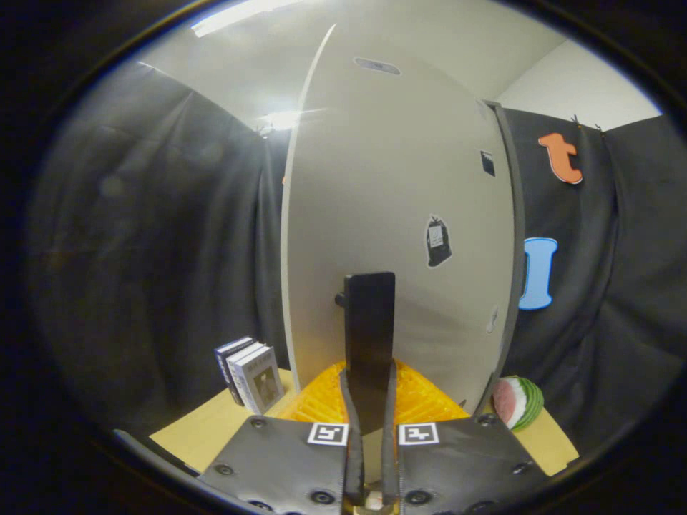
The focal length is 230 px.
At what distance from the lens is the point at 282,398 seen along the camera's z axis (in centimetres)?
65.7

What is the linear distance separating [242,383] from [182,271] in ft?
1.612

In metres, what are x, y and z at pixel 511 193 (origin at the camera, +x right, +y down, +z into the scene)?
(0.264, -0.124, 0.294)

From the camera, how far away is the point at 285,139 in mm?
1057

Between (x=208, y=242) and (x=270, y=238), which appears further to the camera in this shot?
(x=270, y=238)

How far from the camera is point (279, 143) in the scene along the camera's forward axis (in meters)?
1.069

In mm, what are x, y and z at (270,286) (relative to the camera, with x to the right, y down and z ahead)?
(-338, 147, 1030)

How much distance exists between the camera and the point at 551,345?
605 mm

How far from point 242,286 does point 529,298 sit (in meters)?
1.197

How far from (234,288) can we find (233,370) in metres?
0.498

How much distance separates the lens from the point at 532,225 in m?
0.642

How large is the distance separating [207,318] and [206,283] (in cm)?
15.8

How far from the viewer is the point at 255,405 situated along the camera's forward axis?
53.3cm

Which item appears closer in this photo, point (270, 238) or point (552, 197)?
point (552, 197)

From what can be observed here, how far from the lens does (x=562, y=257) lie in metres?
0.588

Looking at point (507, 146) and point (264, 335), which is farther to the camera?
point (264, 335)

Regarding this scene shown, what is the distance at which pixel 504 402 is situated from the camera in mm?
452
